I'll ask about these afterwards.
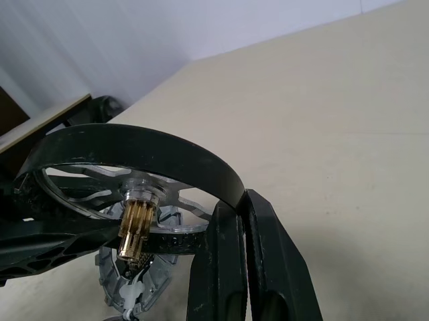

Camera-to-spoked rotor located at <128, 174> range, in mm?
95mm
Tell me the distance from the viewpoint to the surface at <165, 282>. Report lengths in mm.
165mm
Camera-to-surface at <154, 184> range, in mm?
96mm
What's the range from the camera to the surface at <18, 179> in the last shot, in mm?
91mm
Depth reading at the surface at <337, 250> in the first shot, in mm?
160mm
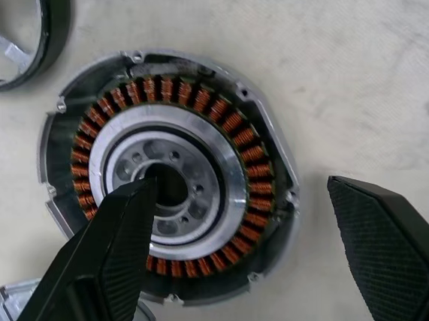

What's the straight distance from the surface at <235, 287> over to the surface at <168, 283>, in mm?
28mm
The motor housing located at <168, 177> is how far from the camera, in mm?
108mm
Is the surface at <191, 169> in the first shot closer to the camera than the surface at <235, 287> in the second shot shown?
Yes
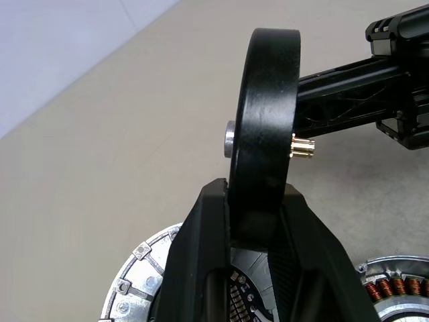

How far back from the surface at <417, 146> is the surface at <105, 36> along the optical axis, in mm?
377mm
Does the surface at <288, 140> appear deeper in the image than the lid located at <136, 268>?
No
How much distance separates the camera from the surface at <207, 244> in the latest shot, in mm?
61mm
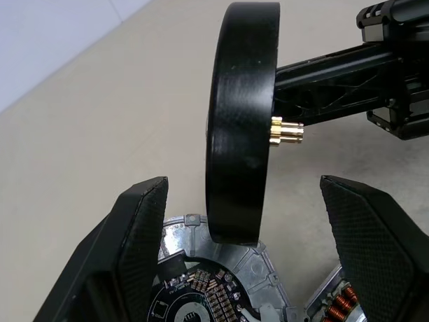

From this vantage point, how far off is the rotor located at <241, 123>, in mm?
77mm
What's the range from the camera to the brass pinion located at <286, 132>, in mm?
99mm
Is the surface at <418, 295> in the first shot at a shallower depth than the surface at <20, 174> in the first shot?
No
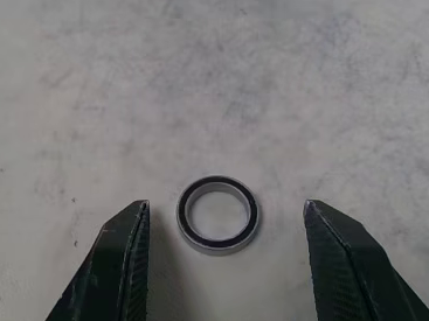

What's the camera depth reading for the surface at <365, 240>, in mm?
81mm
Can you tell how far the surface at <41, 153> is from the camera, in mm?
120mm
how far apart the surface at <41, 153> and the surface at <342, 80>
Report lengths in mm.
85mm
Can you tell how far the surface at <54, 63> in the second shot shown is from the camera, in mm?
125mm
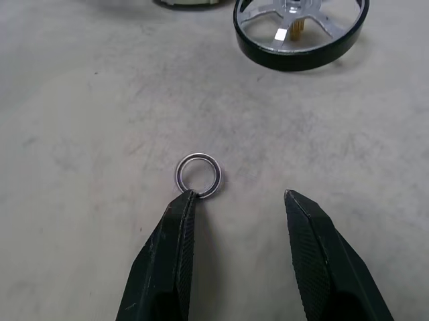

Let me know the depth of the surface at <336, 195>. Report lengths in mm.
111mm
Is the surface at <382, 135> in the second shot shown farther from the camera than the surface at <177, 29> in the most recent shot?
No
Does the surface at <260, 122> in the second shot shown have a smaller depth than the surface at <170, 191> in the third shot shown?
Yes
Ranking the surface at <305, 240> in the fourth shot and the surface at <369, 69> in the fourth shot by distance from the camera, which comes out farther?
The surface at <305, 240> in the fourth shot
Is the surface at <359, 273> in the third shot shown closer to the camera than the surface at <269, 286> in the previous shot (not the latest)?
No
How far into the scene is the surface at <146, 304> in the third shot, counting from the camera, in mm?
105mm
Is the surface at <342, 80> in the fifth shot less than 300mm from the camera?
Yes
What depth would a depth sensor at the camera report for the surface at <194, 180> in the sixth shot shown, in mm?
118mm
